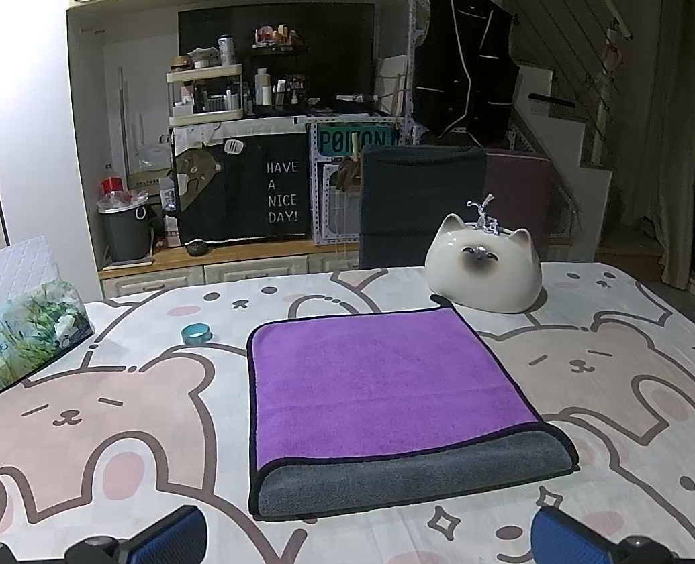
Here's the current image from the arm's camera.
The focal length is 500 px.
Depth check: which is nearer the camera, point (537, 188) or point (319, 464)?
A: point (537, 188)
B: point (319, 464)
B
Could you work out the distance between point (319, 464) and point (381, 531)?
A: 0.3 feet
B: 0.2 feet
A
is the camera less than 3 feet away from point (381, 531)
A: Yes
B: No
A
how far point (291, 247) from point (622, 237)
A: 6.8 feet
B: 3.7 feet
A
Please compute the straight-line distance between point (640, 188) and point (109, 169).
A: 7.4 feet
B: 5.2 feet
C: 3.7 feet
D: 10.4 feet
D
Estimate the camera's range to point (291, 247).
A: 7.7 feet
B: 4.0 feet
A
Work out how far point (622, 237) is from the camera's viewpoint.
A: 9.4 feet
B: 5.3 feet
A
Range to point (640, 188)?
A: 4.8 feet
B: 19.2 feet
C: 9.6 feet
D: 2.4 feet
C
